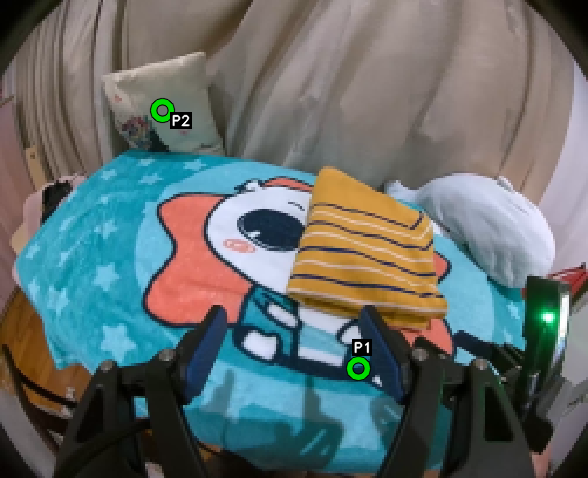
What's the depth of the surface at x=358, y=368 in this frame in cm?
Around 22.9 centimeters
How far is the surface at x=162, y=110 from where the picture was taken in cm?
Around 36.5 centimeters
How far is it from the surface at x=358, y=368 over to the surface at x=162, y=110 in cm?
Around 58.5 centimeters
